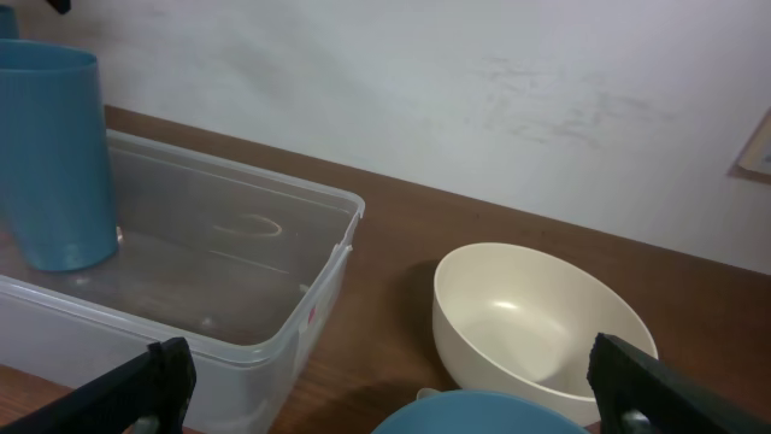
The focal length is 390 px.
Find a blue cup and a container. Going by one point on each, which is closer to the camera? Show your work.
Blue cup: pixel (57, 200), depth ~ 29.4 cm
Container: pixel (221, 276), depth ~ 36.4 cm
Compare the depths: 29.4 < 36.4
Answer: blue cup
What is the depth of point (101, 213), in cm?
31.9
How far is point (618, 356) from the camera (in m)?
0.084
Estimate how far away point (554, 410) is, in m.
0.237
